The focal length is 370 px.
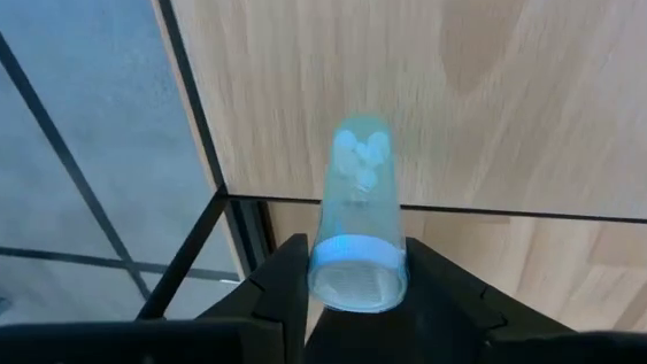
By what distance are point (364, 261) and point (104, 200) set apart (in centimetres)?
173.5

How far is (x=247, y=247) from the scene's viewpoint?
231 millimetres

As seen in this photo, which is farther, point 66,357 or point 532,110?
point 532,110

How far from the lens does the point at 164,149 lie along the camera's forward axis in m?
1.304

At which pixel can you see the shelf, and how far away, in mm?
[438, 107], 128 mm

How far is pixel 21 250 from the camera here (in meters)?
1.949

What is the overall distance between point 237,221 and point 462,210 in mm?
126

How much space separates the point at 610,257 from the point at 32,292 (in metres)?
2.825

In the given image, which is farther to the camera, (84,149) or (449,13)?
(84,149)

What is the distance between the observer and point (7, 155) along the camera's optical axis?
60.63 inches

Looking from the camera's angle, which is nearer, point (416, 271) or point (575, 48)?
point (416, 271)

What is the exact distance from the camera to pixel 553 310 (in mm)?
237

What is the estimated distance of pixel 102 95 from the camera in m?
1.232

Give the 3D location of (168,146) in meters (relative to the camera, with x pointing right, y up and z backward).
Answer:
(-0.535, 0.123, -1.288)

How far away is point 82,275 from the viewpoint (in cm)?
194.8

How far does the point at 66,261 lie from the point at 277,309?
7.553 feet

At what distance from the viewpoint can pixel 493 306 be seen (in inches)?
2.52

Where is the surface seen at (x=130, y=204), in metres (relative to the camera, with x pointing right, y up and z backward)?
(-0.792, -0.095, -1.523)

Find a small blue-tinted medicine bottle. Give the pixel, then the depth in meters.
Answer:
(356, 215), 0.091 meters
